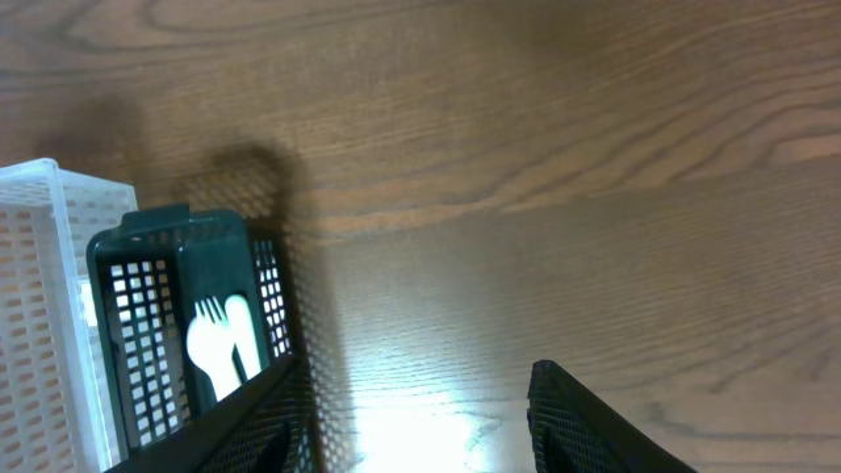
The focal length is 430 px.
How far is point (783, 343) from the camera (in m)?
0.34
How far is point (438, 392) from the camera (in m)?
0.38
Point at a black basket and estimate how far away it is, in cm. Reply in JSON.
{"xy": [179, 256], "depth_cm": 39.5}
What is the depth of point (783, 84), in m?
0.34
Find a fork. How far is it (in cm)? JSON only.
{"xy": [208, 330], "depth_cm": 38.6}
